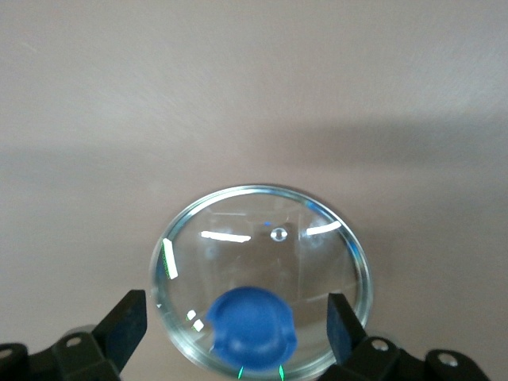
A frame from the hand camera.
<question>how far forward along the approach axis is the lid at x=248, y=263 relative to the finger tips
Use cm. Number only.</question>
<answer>7.8</answer>
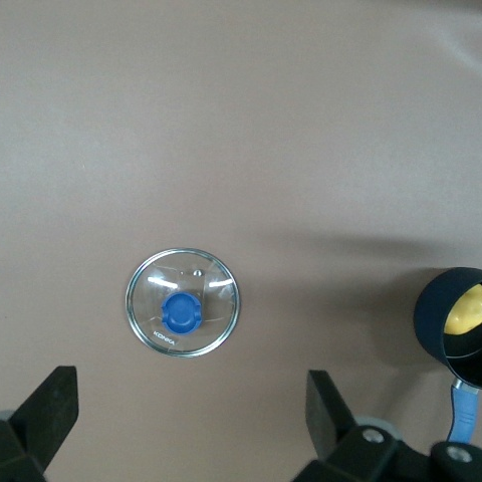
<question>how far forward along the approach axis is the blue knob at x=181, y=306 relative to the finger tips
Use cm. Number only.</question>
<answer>36.8</answer>
